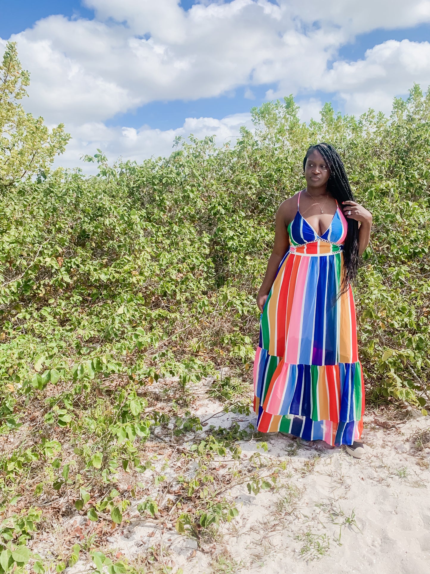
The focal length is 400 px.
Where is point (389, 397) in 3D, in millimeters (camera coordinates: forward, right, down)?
(2869, 1257, 793)

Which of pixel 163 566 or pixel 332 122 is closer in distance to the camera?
pixel 163 566

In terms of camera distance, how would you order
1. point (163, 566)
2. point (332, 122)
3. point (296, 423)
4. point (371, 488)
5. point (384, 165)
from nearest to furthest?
point (163, 566), point (371, 488), point (296, 423), point (384, 165), point (332, 122)

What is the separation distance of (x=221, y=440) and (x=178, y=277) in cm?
198

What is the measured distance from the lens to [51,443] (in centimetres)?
207

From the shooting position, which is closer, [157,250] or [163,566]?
[163,566]

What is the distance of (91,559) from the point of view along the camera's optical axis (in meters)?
1.78

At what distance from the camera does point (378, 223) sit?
4113 millimetres

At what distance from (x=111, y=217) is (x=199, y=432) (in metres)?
2.75

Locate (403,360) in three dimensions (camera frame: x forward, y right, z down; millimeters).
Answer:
(2729, 1289, 500)

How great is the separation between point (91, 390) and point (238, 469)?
126 cm

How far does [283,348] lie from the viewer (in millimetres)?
2273

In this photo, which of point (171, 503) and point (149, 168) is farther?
point (149, 168)

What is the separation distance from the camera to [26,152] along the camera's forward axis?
980 cm

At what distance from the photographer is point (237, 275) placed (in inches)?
176

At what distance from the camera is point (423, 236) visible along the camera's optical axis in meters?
3.87

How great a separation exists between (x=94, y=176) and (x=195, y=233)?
2.05m

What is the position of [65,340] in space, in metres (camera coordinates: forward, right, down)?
(3.35, -1.25, 0.44)

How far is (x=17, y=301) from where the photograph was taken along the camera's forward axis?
4.16m

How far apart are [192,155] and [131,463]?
189 inches

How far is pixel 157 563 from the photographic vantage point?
175cm

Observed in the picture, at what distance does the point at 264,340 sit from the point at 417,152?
4.80 m

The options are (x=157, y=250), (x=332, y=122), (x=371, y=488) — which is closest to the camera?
(x=371, y=488)
